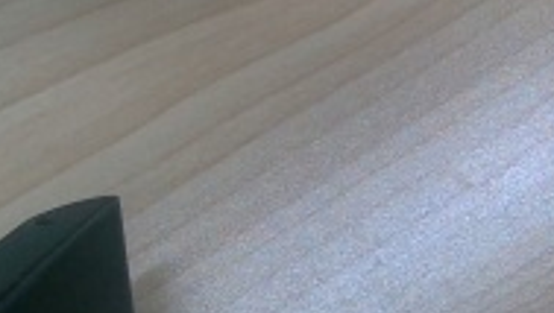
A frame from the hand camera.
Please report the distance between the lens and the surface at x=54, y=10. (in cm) 17.5 cm
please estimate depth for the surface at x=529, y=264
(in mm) 124 mm
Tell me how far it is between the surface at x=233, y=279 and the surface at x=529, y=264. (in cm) 6.1 cm
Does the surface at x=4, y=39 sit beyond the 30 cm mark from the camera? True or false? false
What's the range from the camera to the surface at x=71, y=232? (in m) 0.085 m
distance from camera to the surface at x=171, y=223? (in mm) 139 mm
